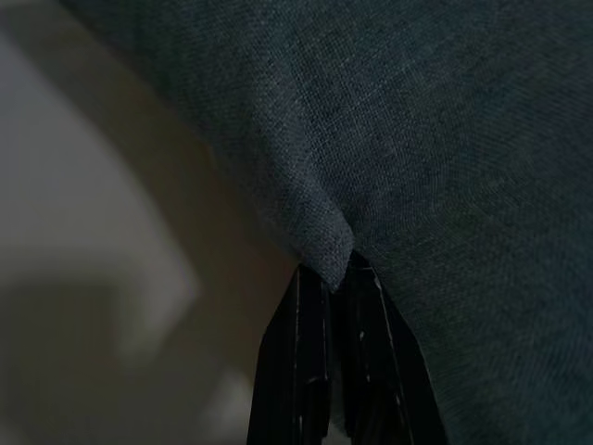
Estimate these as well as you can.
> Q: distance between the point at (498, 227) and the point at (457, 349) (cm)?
3.1
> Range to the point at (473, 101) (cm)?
9.3
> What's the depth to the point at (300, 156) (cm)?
8.6
